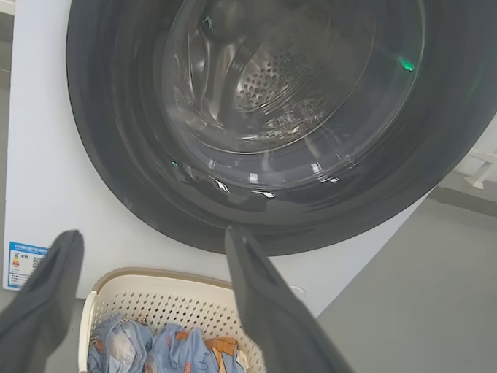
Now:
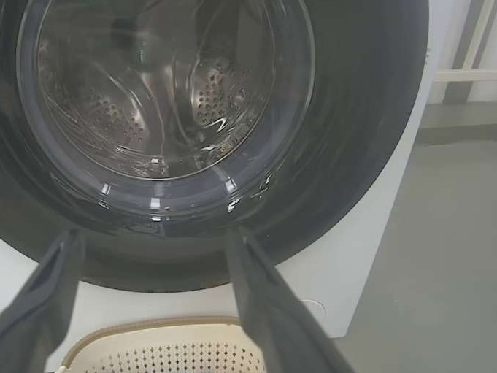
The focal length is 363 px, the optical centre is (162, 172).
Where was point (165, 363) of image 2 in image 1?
[166, 311]
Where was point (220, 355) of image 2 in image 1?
[216, 315]
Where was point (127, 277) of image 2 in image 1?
[180, 227]
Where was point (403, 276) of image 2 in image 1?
[351, 288]
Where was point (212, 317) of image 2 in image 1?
[214, 280]
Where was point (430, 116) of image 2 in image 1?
hidden
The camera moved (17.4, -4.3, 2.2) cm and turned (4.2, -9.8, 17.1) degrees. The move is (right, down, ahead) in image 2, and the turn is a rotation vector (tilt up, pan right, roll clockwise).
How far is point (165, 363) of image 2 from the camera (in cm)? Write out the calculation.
In image 1: (166, 311)
Lens distortion: small
Without the rotation = (166, 311) rotated by (-4.2, 9.8, -17.1) degrees = (277, 329)
Shift in x = 277 - 165 = 112 px
Pixels from centre = 277 - 162 = 115 px
Depth = (focal length · move right - pixels from centre · move ahead) / shift = (363 · 17.4 - 115 · 2.2) / 112 = (6316.2 - 253) / 112 = 6063.2 / 112 = 54.1 cm
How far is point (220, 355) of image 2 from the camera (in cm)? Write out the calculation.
In image 1: (216, 315)
Lens distortion: small
Without the rotation = (216, 315) rotated by (-4.2, 9.8, -17.1) degrees = (332, 321)
Shift in x = 332 - 220 = 112 px
Pixels from centre = 332 - 162 = 170 px
Depth = (focal length · move right - pixels from centre · move ahead) / shift = (363 · 17.4 - 170 · 2.2) / 112 = (6316.2 - 374) / 112 = 5942.2 / 112 = 53.1 cm
